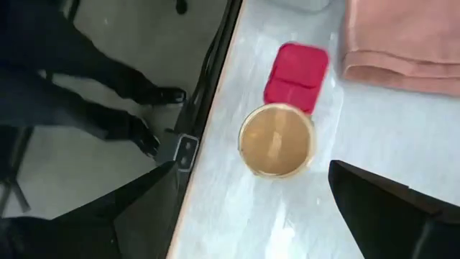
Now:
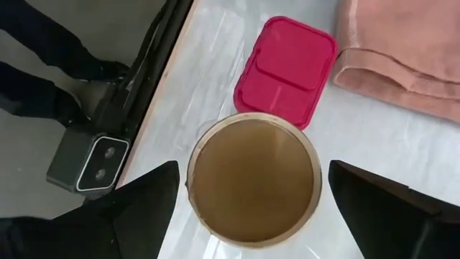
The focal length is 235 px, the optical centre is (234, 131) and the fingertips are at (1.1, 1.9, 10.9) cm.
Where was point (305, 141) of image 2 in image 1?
[305, 117]
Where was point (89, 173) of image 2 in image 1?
[178, 159]
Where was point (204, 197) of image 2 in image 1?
[249, 153]
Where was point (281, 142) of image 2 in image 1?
[291, 119]
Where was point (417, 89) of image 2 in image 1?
[416, 74]
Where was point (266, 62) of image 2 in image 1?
[282, 74]
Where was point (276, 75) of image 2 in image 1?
[289, 81]
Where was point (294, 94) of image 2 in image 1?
[302, 91]
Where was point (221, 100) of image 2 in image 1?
[258, 104]
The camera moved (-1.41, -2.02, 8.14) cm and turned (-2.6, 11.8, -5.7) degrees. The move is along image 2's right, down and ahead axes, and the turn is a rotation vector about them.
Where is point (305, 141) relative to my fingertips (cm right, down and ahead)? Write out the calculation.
In image 1: (305, 117)
Lens distortion: small
With the camera's turn undone = (305, 117) rotated by (2.6, -11.8, 5.7) degrees = (256, 112)
Shift in x = 256 - 305 = -49 px
Pixels from centre = 256 - 234 = 22 px
Depth = (focal length * move right - pixels from centre * move ahead) / shift = (235 * (-1.41) - 22 * 8.14) / (-49) = (-331.35 - 179.08) / (-49) = -510.43 / (-49) = 10.4 cm
Right of the camera = (x - centre x) * depth / focal length = (305 - 234) * 10.4 / 235 = 3.1 cm
Down from the camera = (y - centre y) * depth / focal length = (141 - 131) * 10.4 / 235 = 0.4 cm
Offset = (right, down, depth) - fingertips = (3.1, 0.4, 10.4) - (1.1, 1.9, 10.9) = (2.0, -1.5, -0.5) cm
Between the fingers? maybe
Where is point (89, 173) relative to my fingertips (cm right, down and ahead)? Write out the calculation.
In image 1: (178, 159)
Lens distortion: small
With the camera's turn undone = (178, 159) rotated by (2.6, -11.8, 5.7) degrees = (122, 141)
Shift in x = 122 - 89 = 33 px
Pixels from centre = 122 - 234 = -112 px
Depth = (focal length * move right - pixels from centre * move ahead) / shift = (235 * (-1.41) - (-112) * 8.14) / 33 = (-331.35 - (-911.68)) / 33 = 580.33 / 33 = 17.6 cm
Right of the camera ≈ -11.0 cm
Down from the camera ≈ 3.2 cm
Offset = (right, down, depth) - fingertips = (-11.0, 3.2, 17.6) - (1.1, 1.9, 10.9) = (-12.1, 1.3, 6.7) cm
Between the fingers? no
